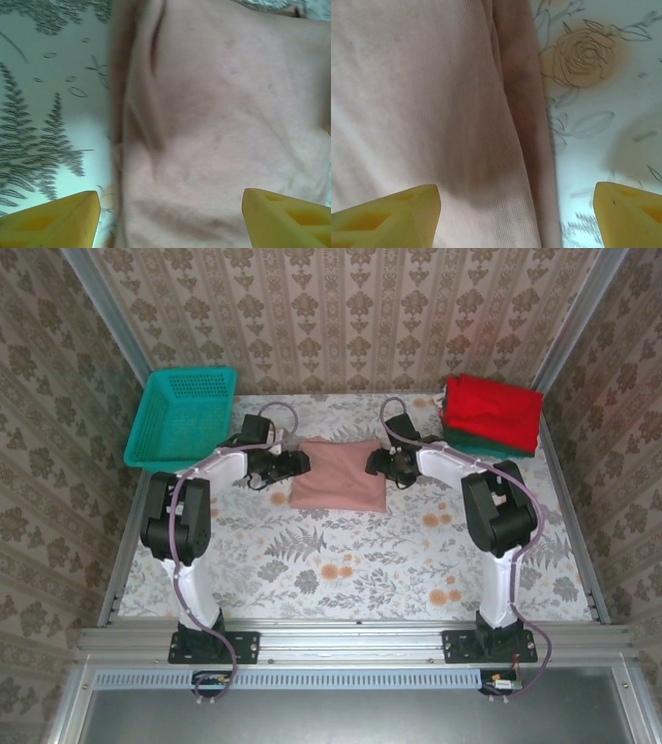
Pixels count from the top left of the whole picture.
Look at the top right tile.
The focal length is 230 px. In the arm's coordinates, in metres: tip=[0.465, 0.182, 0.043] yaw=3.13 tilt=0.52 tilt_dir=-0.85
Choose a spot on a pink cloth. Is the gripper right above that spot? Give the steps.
Pink cloth: at (412, 82)
Where the gripper would land: (524, 185)
Offset right in the image ≈ -0.060 m
Offset up in the image ≈ 0.046 m
Image right, in the arm's axes = (cos(yaw), sin(yaw)) = (cos(3.13), sin(3.13)) = (-1.000, 0.012)
Image up, in the arm's axes = (-sin(yaw), cos(yaw)) = (-0.012, -1.000)
Move = offset right × image right + offset up × image up = -0.060 × (-1.000, 0.012) + 0.046 × (-0.012, -1.000) = (0.059, -0.047) m
New position = tip + move = (0.465, 0.182) + (0.059, -0.047) = (0.524, 0.135) m
Distance to move = √(0.059² + (-0.047)²) = 0.075 m
Lined up (within 0.02 m)? 0.075 ≥ 0.02, so no
